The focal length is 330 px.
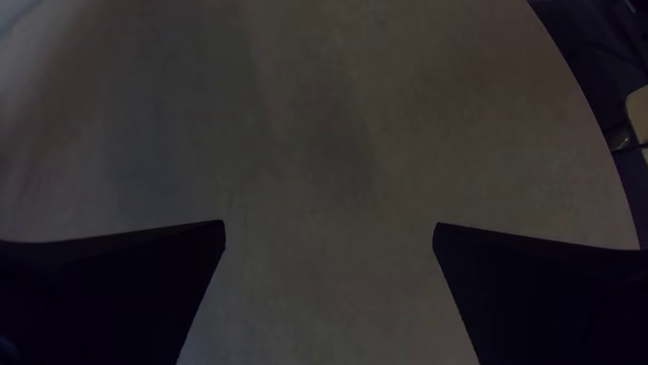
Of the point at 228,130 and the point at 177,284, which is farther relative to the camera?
the point at 228,130

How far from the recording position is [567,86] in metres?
0.20

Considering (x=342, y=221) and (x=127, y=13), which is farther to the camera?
(x=127, y=13)

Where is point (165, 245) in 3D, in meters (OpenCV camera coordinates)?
(-0.039, 0.016, 0.075)

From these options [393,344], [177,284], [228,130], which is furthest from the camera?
[228,130]

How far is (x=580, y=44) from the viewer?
112.3 centimetres

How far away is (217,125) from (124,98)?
3.68 inches

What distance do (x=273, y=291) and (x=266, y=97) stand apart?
0.414ft

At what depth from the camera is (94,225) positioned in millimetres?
206

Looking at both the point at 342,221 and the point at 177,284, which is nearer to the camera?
the point at 177,284

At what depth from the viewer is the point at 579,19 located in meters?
1.15

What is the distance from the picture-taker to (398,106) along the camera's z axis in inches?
8.23

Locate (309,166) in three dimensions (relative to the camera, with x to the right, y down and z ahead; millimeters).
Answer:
(-9, -10, 205)

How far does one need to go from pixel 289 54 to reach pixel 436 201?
5.58 inches

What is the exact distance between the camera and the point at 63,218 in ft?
0.68

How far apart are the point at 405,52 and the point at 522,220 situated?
0.462 ft

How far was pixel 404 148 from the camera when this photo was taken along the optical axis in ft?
0.67

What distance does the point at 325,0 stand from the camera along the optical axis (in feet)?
0.76

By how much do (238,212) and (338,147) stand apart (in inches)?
2.92

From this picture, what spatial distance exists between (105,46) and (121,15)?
3.8 centimetres

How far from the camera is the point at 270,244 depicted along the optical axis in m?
0.20

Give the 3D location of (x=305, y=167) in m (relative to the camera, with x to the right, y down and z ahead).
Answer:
(-0.012, -0.010, 0.205)

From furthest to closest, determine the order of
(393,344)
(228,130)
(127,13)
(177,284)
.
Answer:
(127,13), (228,130), (393,344), (177,284)
